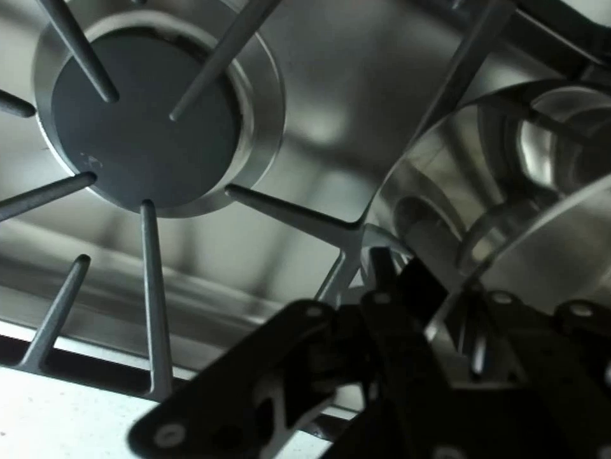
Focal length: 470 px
Estimate how far from the lens the spot at pixel 292,334 is. Tell me briefly. Answer: About 0.111 m.
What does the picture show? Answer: A dark gripper at a shiny metal pot on a gas stove, beside an uncovered burner.
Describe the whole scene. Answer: The view looks down on a stainless steel gas stovetop with dark grates and a round, dark burner cap at the upper left. A shiny metal pot sits at the right, with a black mechanical gripper at its near edge. A pale surface is visible along the lower left.
How far back from the lens is the bare burner at pixel 142,121? Answer in a sentence. Answer: The camera is 0.235 m from the bare burner at pixel 142,121.
Depth reading at the spot at pixel 597,262? Tell me briefly. Answer: Roughly 0.249 m.
How far off is the spot at pixel 533,298 from the bare burner at pixel 142,121? Tell me briefly. Answer: Around 0.228 m, point to point.
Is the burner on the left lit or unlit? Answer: Unlit.
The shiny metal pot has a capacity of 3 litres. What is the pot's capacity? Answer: The pot's capacity is 3 litres.
